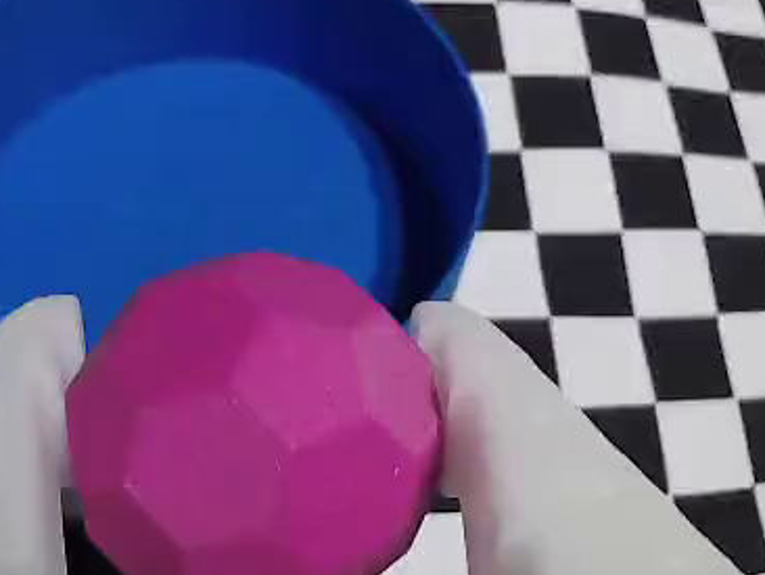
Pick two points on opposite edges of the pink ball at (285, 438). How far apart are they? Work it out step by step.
Actual span ≈ 3.5 cm
Edge pixels: (68, 395), (437, 468)
Apparent span = √((437 − 68)² + (468 − 395)²) = 376 px
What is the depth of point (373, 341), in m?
0.10
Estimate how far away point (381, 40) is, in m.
0.23
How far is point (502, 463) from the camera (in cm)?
8.8
